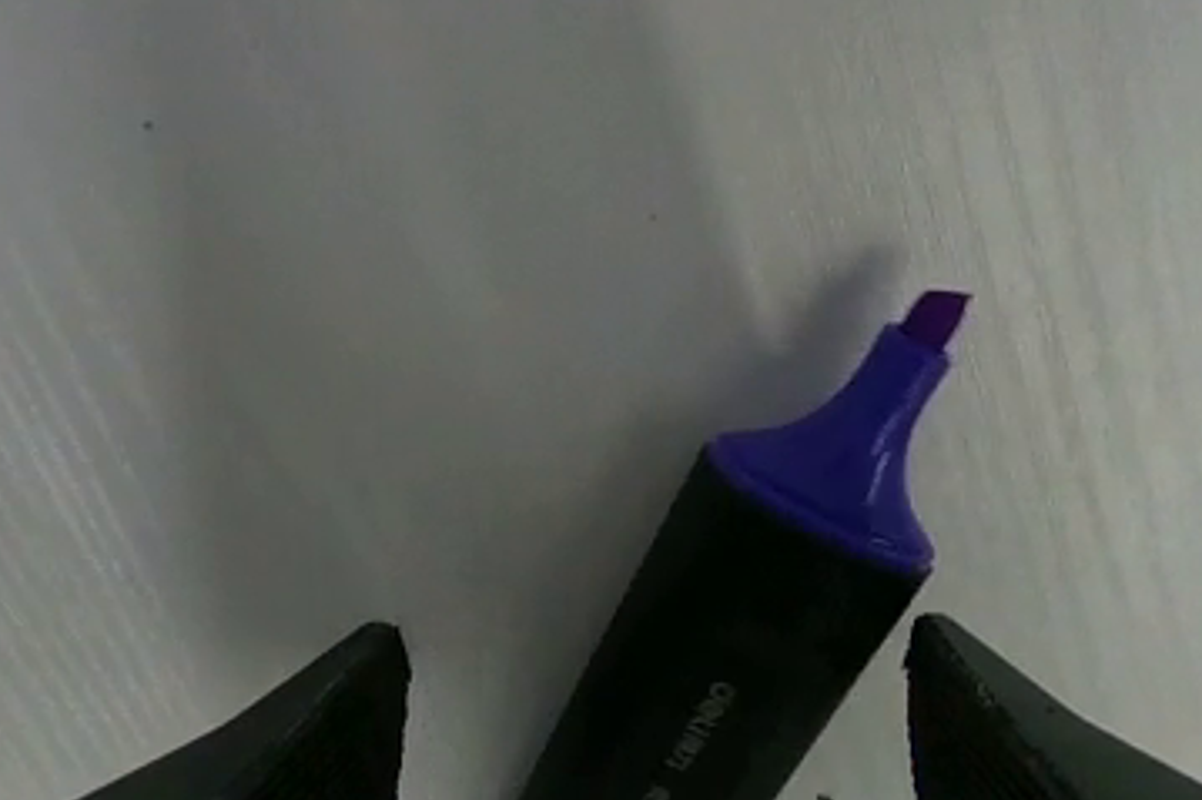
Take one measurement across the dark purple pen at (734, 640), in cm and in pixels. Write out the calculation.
Real span ~ 2.7 cm
Endpoints: (633, 580), (839, 704)
Span in pixels = sqrt((839 - 633)**2 + (704 - 580)**2) = 240 px
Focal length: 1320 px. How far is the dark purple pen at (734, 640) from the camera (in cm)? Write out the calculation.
Depth = focal length * real span / span in pixels = 1320 * 2.7 / 240 = 14.9 cm
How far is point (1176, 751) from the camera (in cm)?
16.8
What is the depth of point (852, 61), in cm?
12.9
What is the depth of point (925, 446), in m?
0.147
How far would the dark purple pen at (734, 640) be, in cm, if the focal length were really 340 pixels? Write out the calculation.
Depth = focal length * real span / span in pixels = 340 * 2.7 / 240 = 3.8 cm
